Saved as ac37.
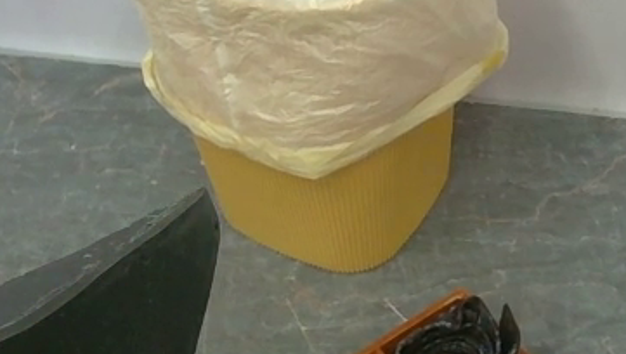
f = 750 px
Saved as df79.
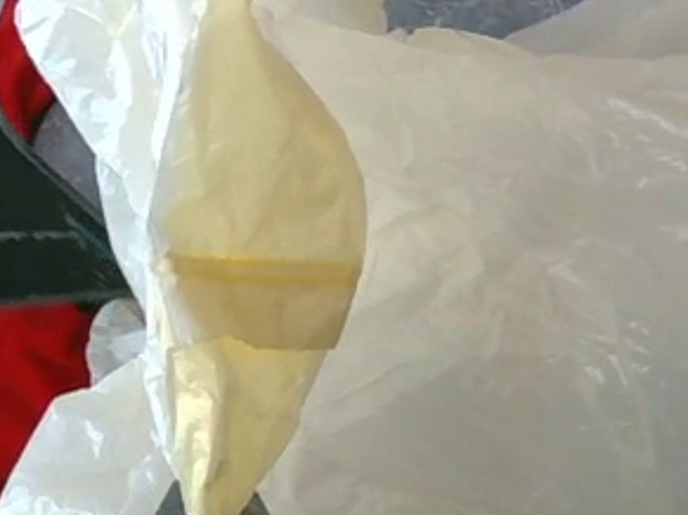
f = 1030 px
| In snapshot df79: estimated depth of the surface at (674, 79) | 19.4 centimetres. |
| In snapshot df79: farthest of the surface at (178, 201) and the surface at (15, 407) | The surface at (15, 407). |
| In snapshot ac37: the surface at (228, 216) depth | 75.8 centimetres. |
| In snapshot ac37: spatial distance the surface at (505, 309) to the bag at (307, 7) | 26.7 centimetres. |
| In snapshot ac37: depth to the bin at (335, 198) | 63.0 centimetres. |
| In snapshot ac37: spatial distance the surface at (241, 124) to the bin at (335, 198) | 10.5 centimetres. |
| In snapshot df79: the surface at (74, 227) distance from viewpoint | 35.1 centimetres. |
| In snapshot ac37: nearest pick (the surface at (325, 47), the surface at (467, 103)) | The surface at (325, 47). |
